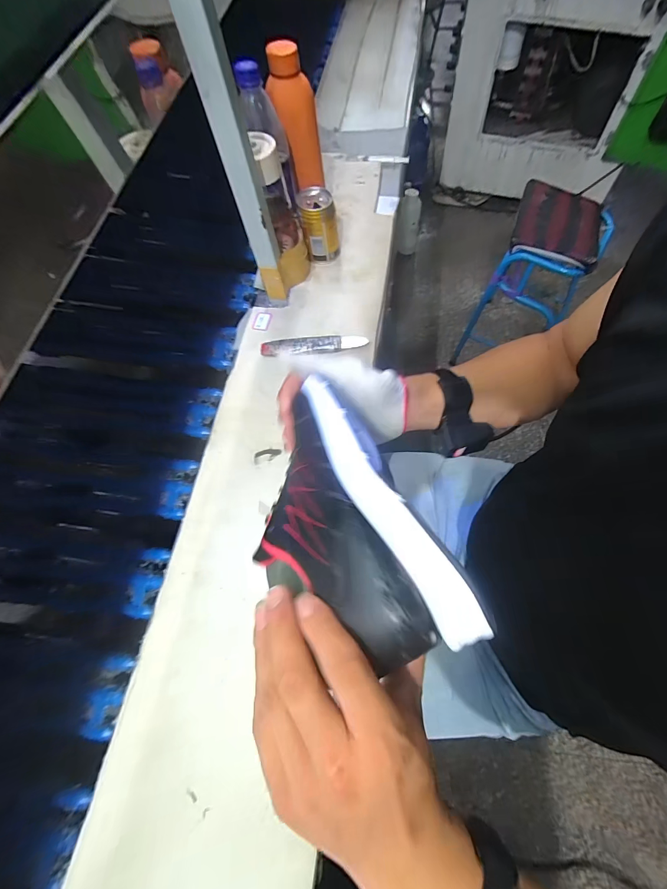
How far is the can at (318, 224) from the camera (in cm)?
59.8
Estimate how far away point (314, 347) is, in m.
0.549
